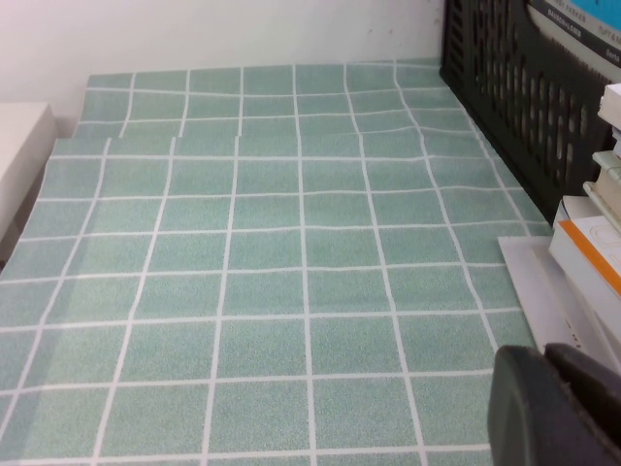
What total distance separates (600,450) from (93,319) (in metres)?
0.314

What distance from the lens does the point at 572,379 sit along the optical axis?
0.098m

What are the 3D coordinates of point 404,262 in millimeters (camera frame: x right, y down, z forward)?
(57, 14, 378)

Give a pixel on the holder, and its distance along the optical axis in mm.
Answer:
(525,98), 414 mm

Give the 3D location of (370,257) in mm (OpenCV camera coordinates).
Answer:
(36, 11, 381)

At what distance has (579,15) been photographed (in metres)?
0.337

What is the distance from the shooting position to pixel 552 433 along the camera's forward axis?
8.2 cm

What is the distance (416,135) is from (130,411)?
0.318 m

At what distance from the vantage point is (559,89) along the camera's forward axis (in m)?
0.370

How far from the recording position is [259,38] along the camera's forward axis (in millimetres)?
579

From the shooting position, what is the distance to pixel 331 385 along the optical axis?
30.7 centimetres

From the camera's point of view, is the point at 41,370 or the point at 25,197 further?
the point at 25,197

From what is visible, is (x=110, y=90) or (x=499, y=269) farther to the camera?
(x=110, y=90)

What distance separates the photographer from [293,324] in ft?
1.113

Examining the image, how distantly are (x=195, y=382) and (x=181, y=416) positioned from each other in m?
0.021

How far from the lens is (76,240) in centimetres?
39.9

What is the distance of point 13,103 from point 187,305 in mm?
321

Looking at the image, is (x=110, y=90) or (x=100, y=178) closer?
(x=100, y=178)
